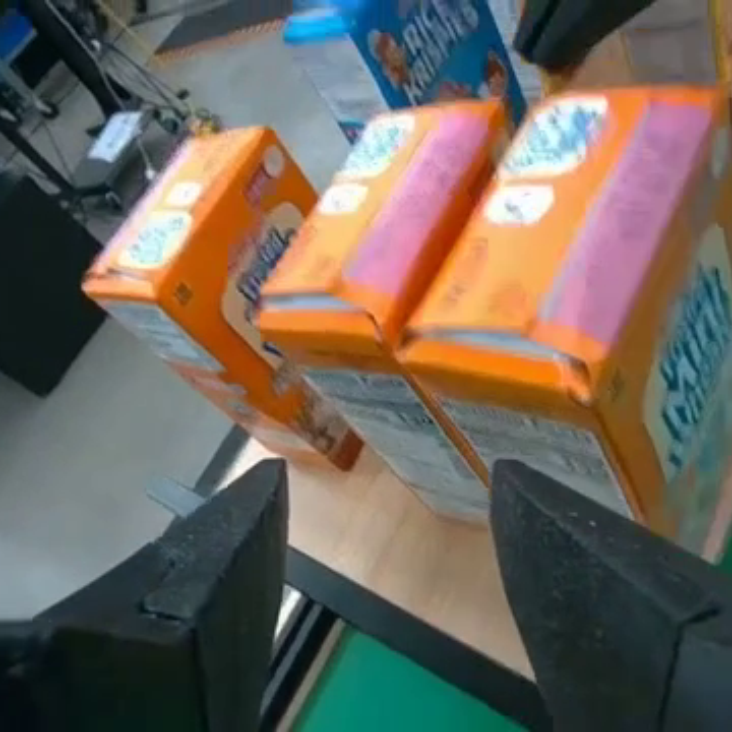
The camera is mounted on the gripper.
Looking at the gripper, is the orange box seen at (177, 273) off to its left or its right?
left
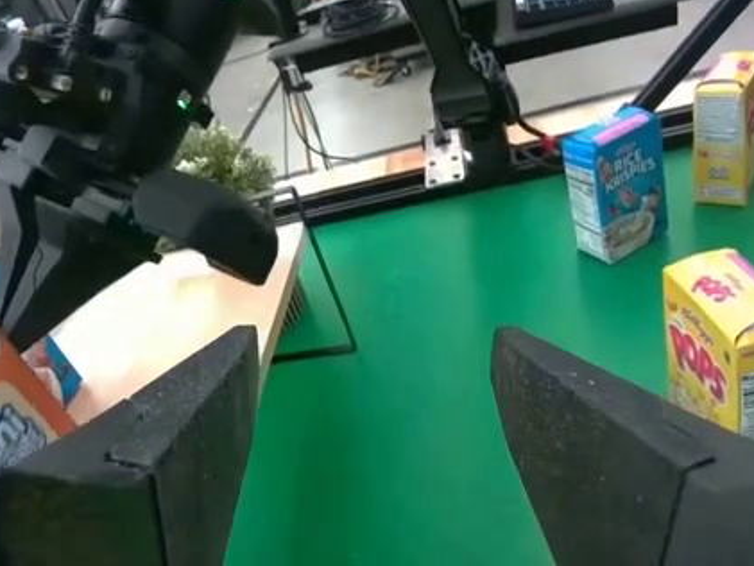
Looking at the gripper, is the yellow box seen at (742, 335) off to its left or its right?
right
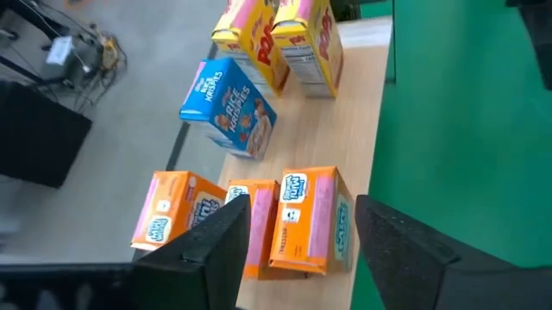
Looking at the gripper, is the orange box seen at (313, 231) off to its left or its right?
right
